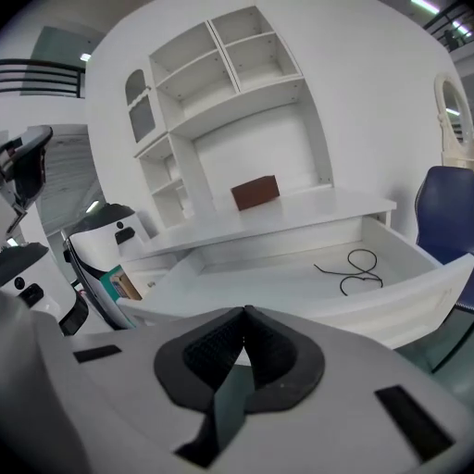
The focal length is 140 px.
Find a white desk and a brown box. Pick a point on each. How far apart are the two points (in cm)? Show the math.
White desk: at (266, 222), depth ≈ 32.5 cm
Brown box: at (254, 193), depth ≈ 57.7 cm
Offset across the image ≈ 15.5 cm
Depth offset = 57.7 - 32.5 = 25.2 cm
Straight-line distance = sqrt(offset across the image^2 + depth offset^2) = sqrt(15.5^2 + 25.2^2) = 29.6 cm
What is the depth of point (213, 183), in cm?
87.7
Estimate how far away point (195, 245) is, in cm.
35.5
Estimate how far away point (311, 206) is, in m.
0.351
